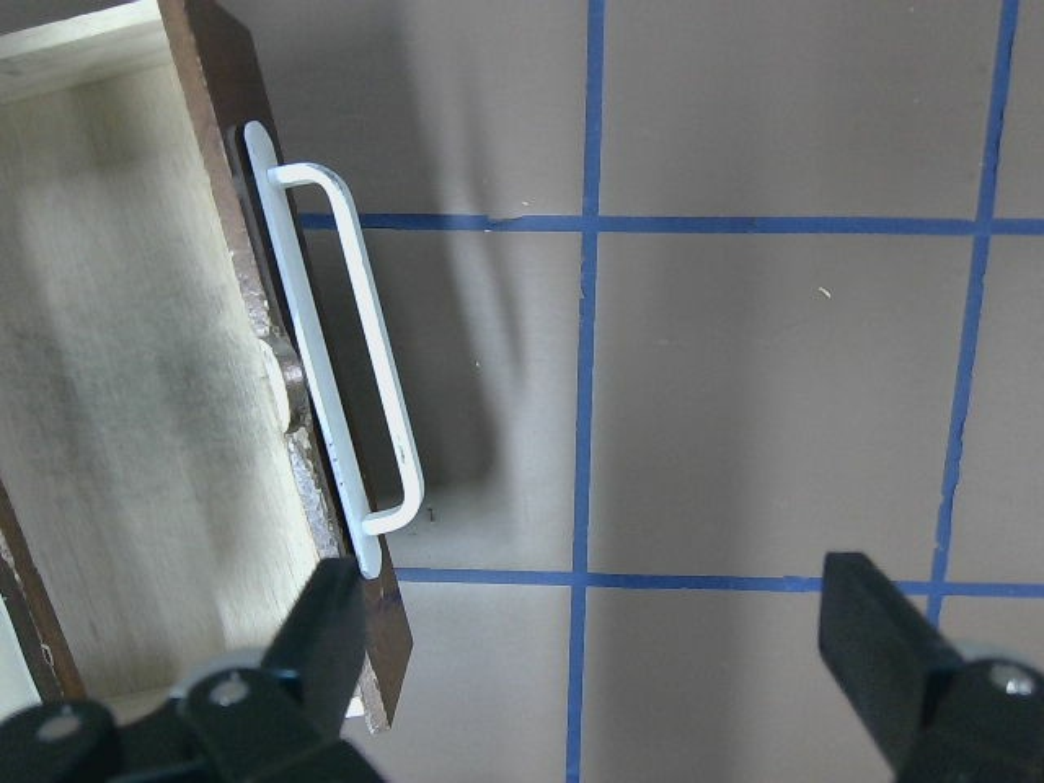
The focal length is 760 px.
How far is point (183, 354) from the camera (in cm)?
38.9
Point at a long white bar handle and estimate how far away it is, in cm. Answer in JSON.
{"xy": [273, 178], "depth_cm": 31.9}
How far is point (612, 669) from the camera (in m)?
0.531
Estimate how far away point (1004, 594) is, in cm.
51.1
